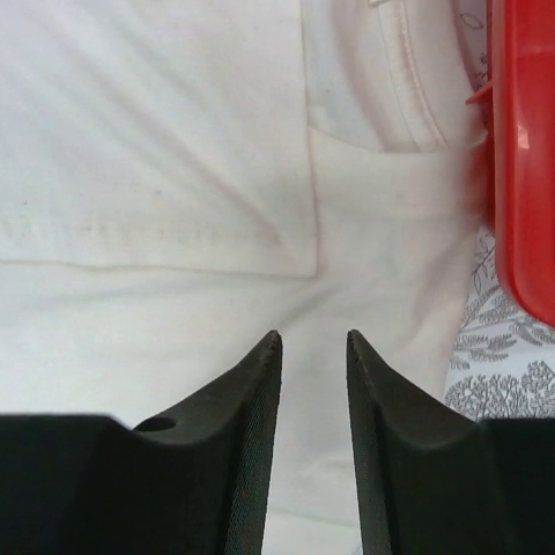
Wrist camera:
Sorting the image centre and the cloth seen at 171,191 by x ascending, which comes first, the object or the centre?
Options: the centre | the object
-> the object
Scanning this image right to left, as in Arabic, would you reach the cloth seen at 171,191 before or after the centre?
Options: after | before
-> after
